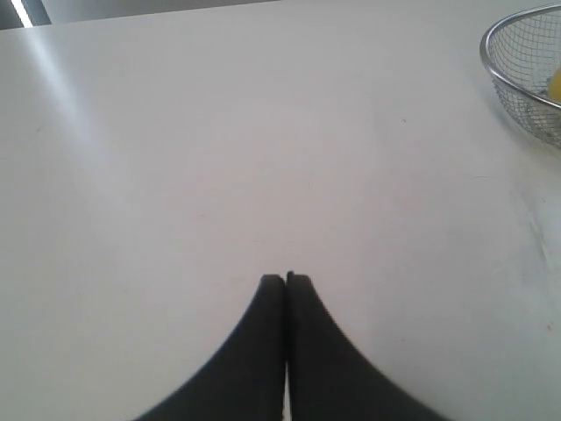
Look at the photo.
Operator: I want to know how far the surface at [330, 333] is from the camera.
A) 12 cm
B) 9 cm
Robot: B
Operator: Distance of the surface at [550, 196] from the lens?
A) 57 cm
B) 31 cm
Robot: B
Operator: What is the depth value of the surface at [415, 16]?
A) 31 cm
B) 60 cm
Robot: B
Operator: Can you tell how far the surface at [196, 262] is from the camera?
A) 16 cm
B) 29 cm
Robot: B
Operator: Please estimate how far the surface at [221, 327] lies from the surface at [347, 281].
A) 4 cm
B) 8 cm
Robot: B
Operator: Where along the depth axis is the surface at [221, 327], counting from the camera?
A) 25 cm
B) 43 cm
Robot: A
